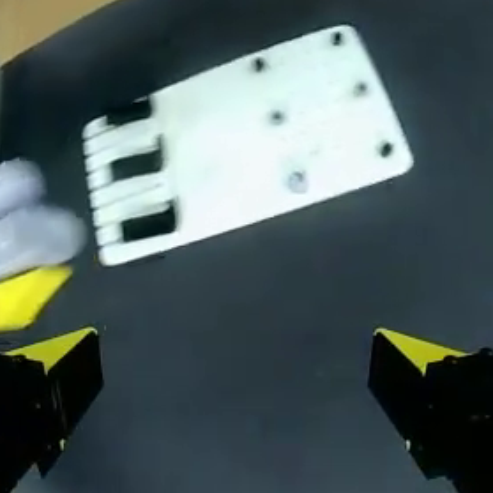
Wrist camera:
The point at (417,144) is 0.0 centimeters above the table.
